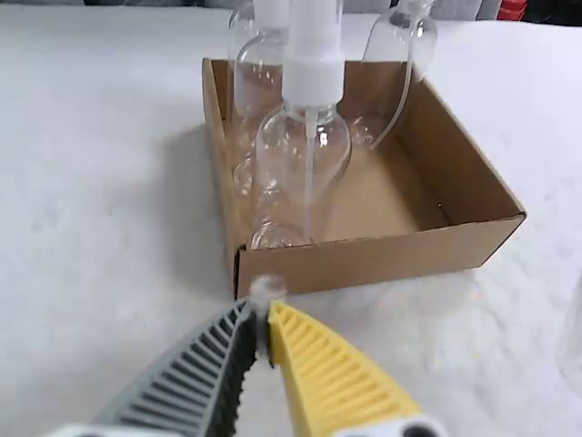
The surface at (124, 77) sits three hundred fifty-two millimetres from the camera.
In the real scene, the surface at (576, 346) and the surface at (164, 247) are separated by two hundred forty-two millimetres, point to point.
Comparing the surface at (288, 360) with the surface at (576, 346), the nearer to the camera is the surface at (288, 360).
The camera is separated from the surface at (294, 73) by one hundred fifty-eight millimetres.
